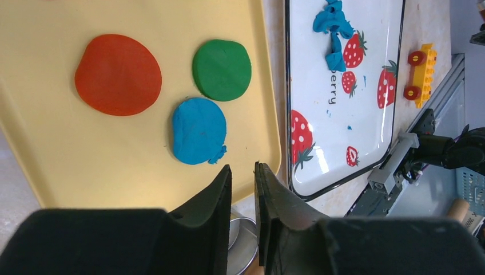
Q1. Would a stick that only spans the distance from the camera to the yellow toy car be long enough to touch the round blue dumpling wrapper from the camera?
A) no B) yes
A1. B) yes

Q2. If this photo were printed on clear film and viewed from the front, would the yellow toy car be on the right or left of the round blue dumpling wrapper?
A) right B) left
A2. A) right

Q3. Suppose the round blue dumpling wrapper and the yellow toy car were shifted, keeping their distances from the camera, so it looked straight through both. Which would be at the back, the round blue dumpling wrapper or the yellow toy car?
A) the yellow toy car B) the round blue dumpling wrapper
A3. A) the yellow toy car

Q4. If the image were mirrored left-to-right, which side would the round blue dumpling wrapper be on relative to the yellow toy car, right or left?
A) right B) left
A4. A) right

